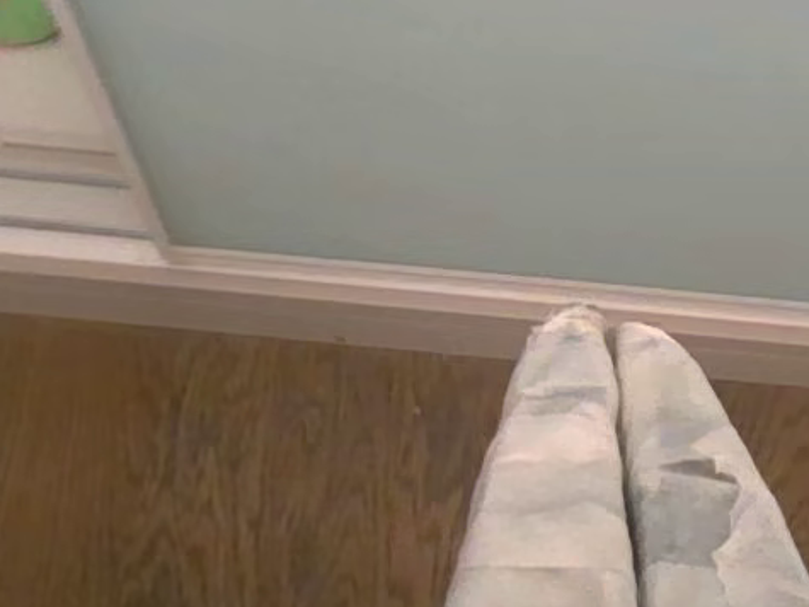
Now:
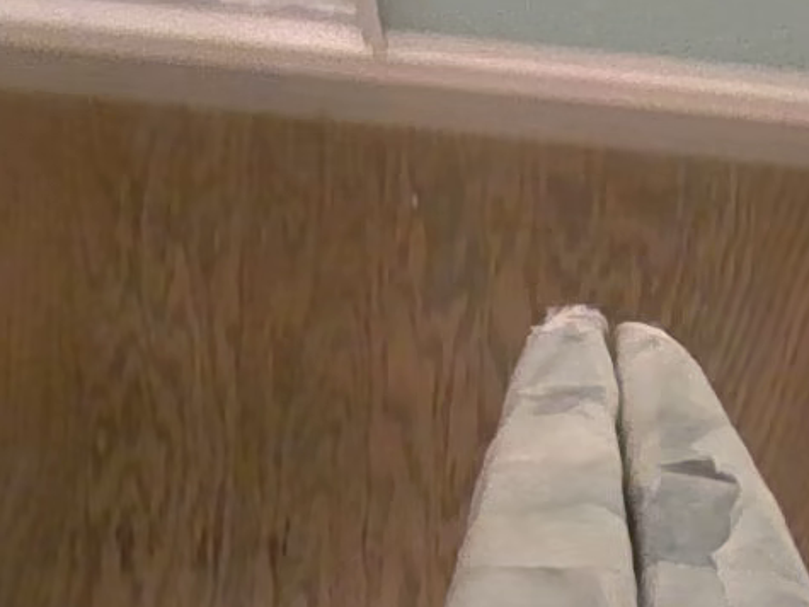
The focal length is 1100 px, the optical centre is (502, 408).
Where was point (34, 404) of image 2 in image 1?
[72, 585]
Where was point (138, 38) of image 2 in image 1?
[188, 274]
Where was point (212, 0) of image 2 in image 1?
[252, 244]
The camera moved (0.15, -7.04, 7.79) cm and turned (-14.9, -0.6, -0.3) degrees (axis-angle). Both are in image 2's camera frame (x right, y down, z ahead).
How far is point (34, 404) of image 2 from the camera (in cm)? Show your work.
In image 1: (72, 585)
Lens distortion: small
Corrected for the turn = (72, 585) rotated by (14.9, 0.6, 0.3) degrees = (88, 295)
Parallax in y = 295 − 404 = -109 px
Pixels from centre = 295 − 408 = -113 px
Depth = (focal length × move down − pixels from centre × move ahead) ÷ parallax = (1100 × (-7.04) − (-113) × 7.79) ÷ (-109) = (-7744 − (-880.27)) ÷ (-109) = -6863.73 ÷ (-109) = 63.0 cm
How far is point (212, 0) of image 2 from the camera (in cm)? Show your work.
In image 1: (252, 244)
Lens distortion: small
Corrected for the turn = (252, 244) rotated by (14.9, 0.6, 0.3) degrees = (247, -68)
Parallax in y = -68 − 0 = -68 px
Pixels from centre = -68 − 408 = -476 px
Depth = (focal length × move down − pixels from centre × move ahead) ÷ parallax = (1100 × (-7.04) − (-476) × 7.79) ÷ (-68) = (-7744 − (-3708.04)) ÷ (-68) = -4035.96 ÷ (-68) = 59.4 cm
